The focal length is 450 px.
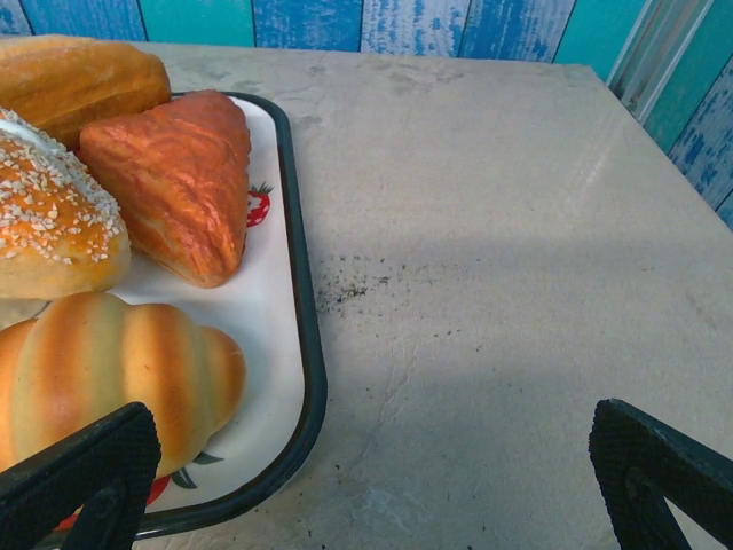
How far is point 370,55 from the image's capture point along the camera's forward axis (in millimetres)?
398

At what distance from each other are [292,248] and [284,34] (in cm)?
27.8

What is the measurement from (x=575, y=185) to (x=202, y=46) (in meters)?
0.325

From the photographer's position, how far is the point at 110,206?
0.524ft

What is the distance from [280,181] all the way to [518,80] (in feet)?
0.832

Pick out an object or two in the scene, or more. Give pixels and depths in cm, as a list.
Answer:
- tray [286,344]: 18.8 cm

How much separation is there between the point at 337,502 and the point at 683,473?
11.8 centimetres

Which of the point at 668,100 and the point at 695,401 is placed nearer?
the point at 695,401

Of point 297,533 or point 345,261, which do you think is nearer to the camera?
point 297,533

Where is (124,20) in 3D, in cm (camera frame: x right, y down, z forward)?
(-20.9, -21.7, 38.3)

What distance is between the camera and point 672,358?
21.0 cm

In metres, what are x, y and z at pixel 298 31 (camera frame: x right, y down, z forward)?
(-0.061, -0.216, 0.399)

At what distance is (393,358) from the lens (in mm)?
197

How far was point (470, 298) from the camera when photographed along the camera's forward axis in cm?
22.3

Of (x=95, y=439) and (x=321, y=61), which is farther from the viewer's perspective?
(x=321, y=61)

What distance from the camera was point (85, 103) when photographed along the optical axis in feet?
0.678

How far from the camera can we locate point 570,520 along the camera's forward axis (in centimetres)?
15.9

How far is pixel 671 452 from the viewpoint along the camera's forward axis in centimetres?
7.2
